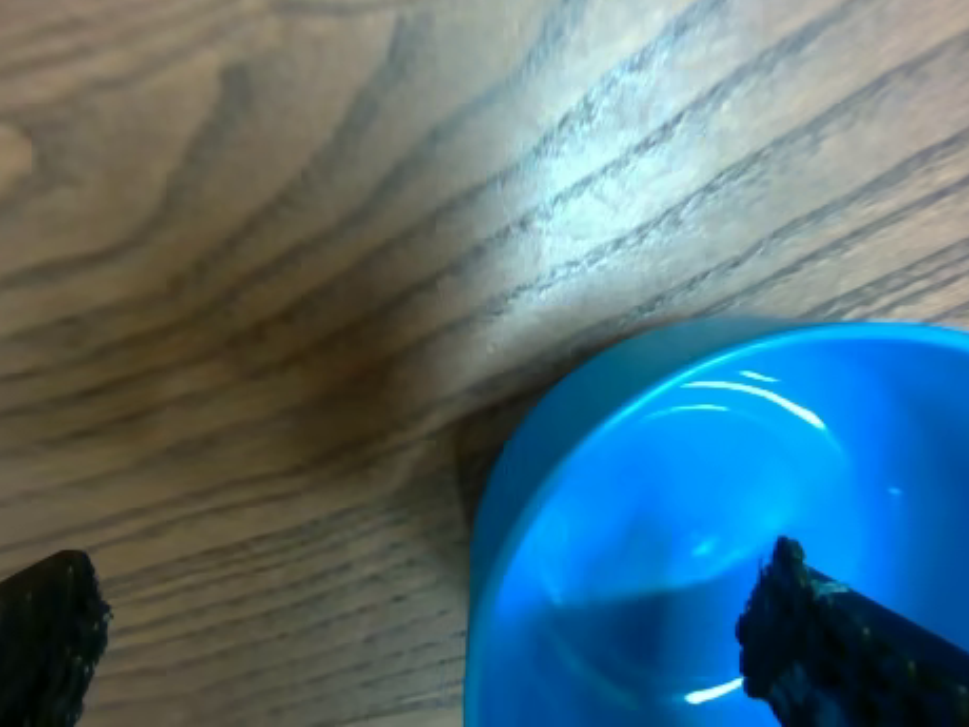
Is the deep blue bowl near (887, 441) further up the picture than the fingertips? Yes.
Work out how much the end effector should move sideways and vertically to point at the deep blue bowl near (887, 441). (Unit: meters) Right by 0.075 m, up by 0.009 m.
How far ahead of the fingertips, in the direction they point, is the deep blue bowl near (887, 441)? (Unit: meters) Approx. 0.024 m.
